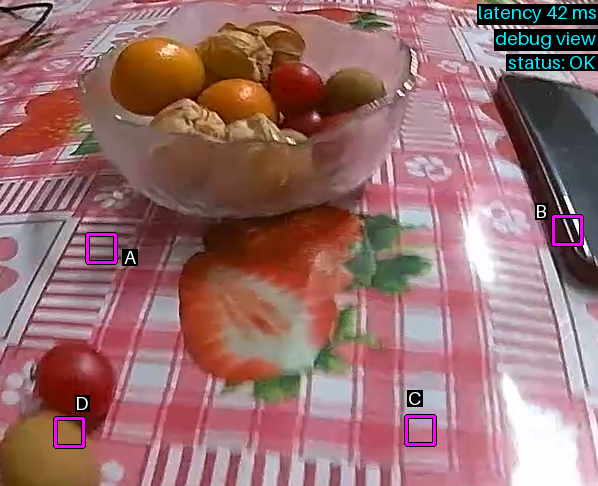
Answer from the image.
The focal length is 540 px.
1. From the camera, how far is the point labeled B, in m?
0.187 metres
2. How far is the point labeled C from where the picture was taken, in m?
0.135 metres
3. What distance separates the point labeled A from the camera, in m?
0.189 metres
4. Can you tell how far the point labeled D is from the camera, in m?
0.112 metres
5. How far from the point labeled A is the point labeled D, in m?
0.089 metres
